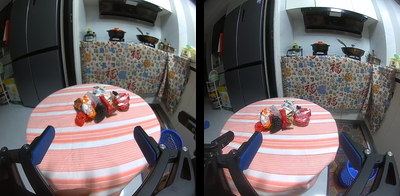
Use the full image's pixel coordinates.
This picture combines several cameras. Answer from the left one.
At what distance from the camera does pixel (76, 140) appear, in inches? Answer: Roughly 12.2 in.
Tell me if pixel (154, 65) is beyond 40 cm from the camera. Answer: Yes.
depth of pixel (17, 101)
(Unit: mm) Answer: Somewhere near 1192 mm.
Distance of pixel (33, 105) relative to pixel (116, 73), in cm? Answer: Best guess: 124.2 cm.
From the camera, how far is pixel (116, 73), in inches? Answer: About 36.3 in from the camera.
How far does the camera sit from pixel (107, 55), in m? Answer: It's roughly 0.830 m from the lens.
